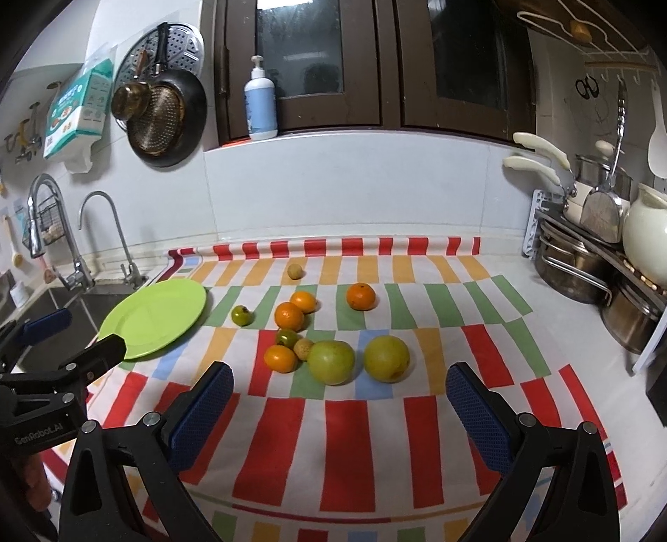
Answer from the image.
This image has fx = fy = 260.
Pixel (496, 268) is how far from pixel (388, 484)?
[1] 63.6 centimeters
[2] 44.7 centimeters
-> 2
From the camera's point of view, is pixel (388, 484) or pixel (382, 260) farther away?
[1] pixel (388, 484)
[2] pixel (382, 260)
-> 2
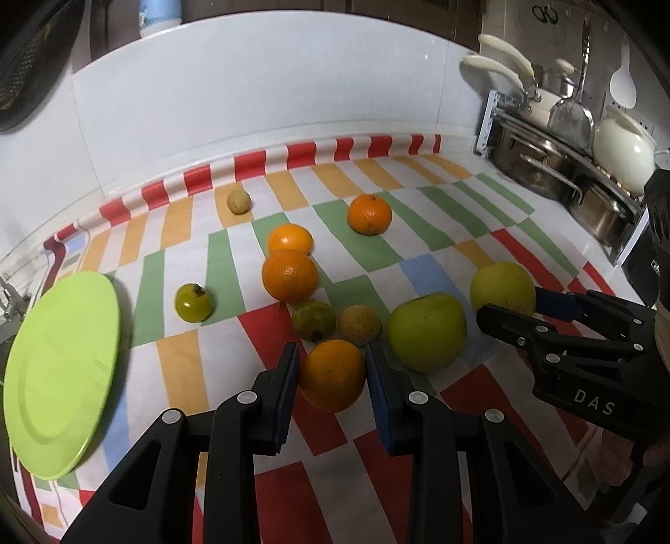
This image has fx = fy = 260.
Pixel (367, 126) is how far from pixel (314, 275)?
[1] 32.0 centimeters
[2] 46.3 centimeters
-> 1
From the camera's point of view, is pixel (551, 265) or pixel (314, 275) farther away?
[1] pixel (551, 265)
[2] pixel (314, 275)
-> 1
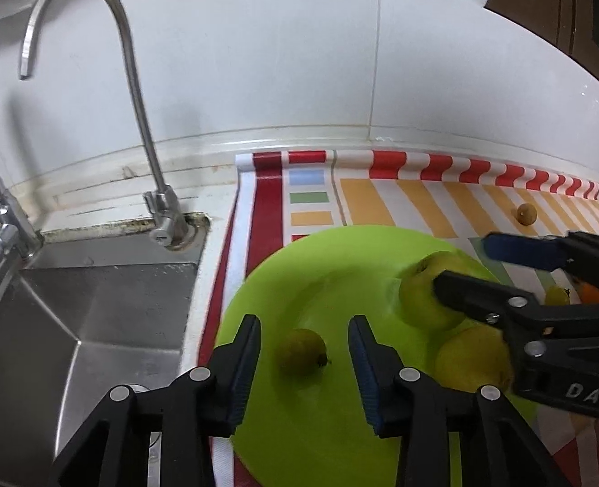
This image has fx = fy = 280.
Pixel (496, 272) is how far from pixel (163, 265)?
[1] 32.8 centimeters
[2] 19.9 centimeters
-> 1
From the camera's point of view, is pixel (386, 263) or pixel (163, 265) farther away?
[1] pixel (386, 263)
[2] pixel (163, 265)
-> 2
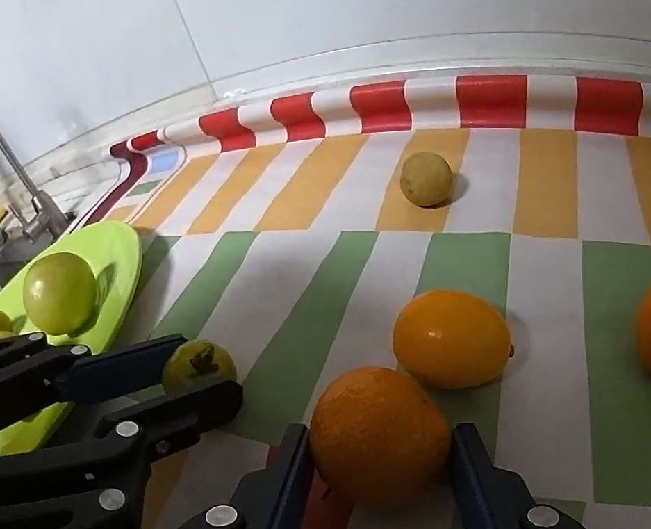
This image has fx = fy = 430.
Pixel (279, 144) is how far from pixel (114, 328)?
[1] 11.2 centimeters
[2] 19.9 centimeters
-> 2
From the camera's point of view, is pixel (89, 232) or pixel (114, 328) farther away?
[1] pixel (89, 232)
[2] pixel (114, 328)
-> 1
